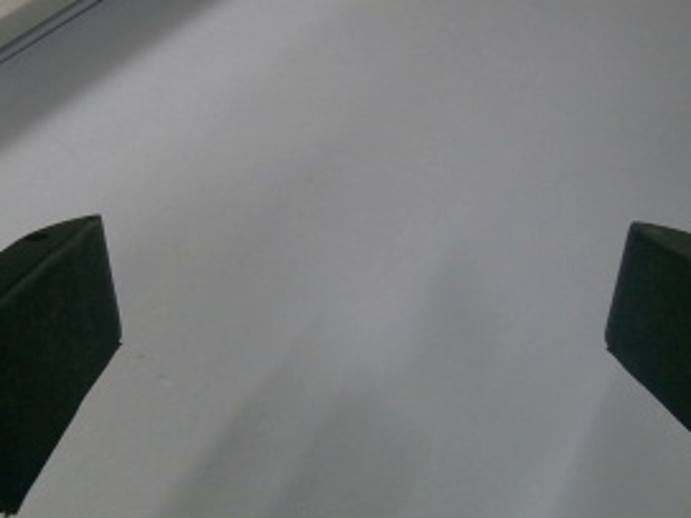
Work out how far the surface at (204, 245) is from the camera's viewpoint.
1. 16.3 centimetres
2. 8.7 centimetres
1. 16.3 centimetres
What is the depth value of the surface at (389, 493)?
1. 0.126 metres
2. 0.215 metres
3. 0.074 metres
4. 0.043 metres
1. 0.126 metres
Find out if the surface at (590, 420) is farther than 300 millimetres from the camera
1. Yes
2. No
2. No
